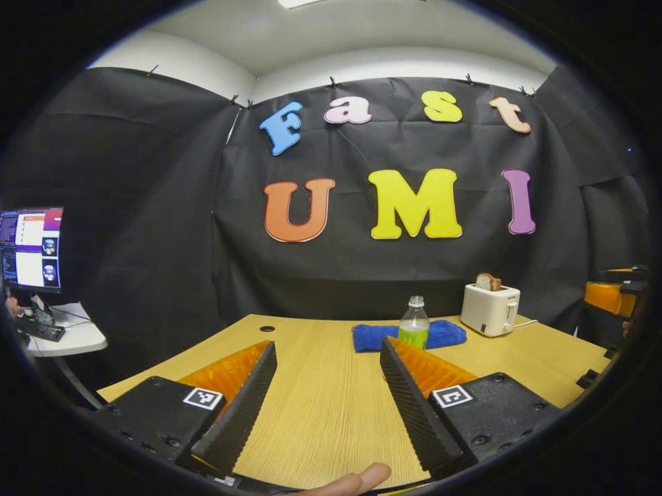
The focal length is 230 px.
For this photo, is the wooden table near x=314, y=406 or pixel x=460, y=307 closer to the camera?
The wooden table near x=314, y=406 is the nearer one.
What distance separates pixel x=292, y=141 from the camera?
Roughly 83.1 cm.
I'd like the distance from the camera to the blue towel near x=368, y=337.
Somewhere near 54.3 cm.
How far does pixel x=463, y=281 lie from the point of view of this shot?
That's 64.4 cm.
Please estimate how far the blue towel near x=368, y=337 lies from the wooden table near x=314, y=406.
About 29.8 cm, straight-line.
